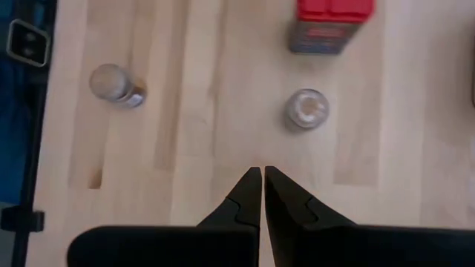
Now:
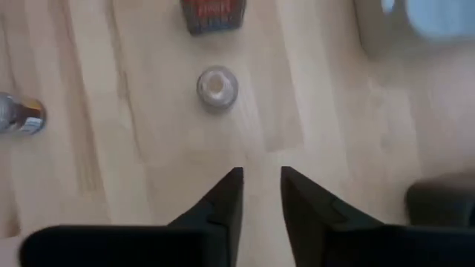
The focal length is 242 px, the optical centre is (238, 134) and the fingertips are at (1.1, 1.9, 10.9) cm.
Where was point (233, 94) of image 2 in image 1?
[320, 120]
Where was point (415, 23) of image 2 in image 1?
out of view
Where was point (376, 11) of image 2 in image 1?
out of view
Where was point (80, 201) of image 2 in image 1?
[151, 176]
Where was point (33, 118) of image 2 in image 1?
[137, 95]
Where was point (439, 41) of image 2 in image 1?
out of view
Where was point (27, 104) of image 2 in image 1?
[136, 83]
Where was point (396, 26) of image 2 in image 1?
out of view
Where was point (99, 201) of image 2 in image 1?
[167, 180]
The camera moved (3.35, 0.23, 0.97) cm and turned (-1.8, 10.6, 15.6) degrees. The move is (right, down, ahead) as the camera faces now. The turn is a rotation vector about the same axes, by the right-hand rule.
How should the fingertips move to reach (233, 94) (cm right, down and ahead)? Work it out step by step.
Match in image 1: (320, 120)
Lens distortion: small
Corrected for the turn = (320, 120) rotated by (1.8, -10.6, -15.6) degrees = (266, 98)
Parallax in x = 266 − 233 = 33 px
Pixels from centre = 266 − 238 = 28 px
Depth = (focal length × move right − pixels from centre × move ahead) / parallax = (242 × 3.35 − 28 × 0.97) / 33 = (810.7 − 27.16) / 33 = 783.54 / 33 = 23.7 cm
Right of the camera = (x − centre x) × depth / focal length = (233 − 238) × 23.7 / 242 = -0.5 cm
Down from the camera = (y − centre y) × depth / focal length = (94 − 134) × 23.7 / 242 = -3.9 cm
From the fingertips = (right, down, depth) − fingertips = (-0.5, -3.9, 23.7) − (1.1, 1.9, 10.9) = (-1.6, -5.8, 12.8) cm
Would the fingertips close on that exact spot? no
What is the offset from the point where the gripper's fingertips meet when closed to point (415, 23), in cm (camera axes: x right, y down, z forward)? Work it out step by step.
Match in image 1: out of view, so can't triangulate
Estimated depth ≈ 21.1 cm
Right of the camera ≈ 15.7 cm
Down from the camera ≈ -9.8 cm
From the fingertips = (right, down, depth) − fingertips = (15.7, -9.8, 21.1) − (1.1, 1.9, 10.9) = (14.6, -11.7, 10.2) cm
Would the fingertips close on that exact spot? no
